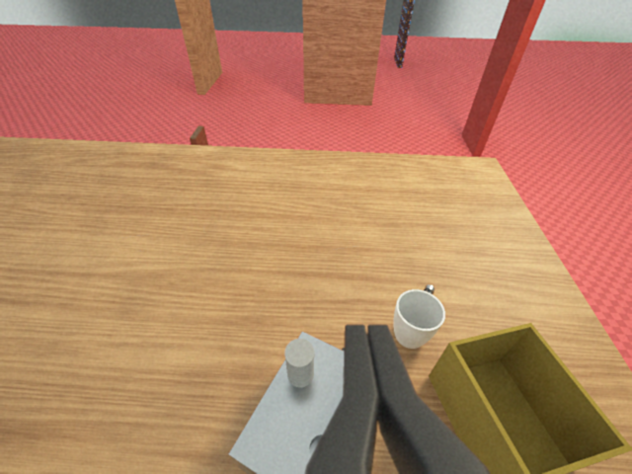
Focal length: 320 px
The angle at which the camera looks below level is 45 deg.
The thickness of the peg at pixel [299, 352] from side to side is 0.024 meters.
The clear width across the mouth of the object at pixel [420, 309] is 0.046 meters.
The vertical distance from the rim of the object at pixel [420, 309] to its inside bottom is 0.051 meters.
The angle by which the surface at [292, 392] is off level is 1 deg.
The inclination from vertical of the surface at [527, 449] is 90 deg.
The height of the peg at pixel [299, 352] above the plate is 0.042 meters.
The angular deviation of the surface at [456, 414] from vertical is 0 deg.
